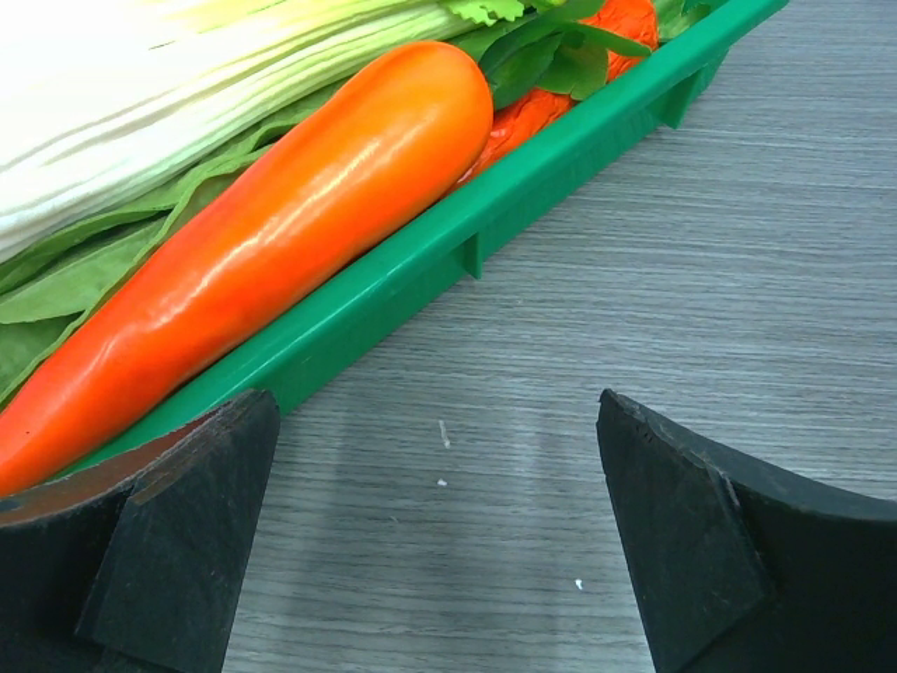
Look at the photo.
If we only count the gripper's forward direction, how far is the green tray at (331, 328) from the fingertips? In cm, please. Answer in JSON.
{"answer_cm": 1.7}
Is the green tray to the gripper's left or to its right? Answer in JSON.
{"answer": "left"}
